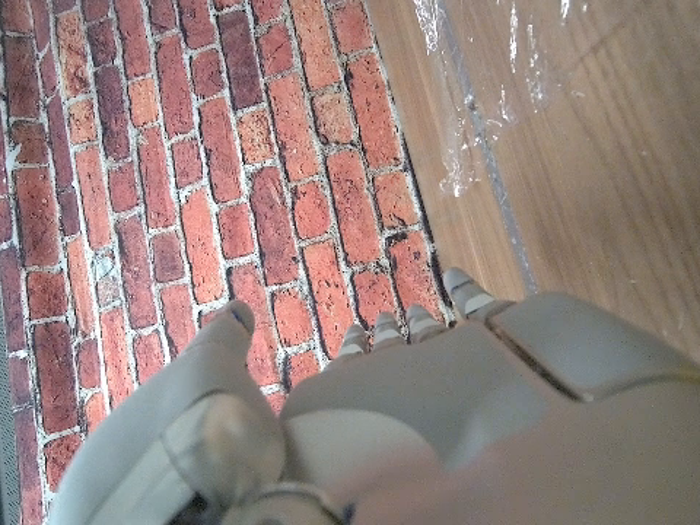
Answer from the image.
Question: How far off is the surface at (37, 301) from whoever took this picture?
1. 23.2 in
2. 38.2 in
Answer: 1

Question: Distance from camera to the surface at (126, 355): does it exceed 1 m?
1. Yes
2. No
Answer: 2

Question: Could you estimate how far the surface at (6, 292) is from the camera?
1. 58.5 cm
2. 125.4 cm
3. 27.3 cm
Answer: 1

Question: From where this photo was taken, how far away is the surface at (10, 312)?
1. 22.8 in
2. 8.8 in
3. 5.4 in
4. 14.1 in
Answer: 1

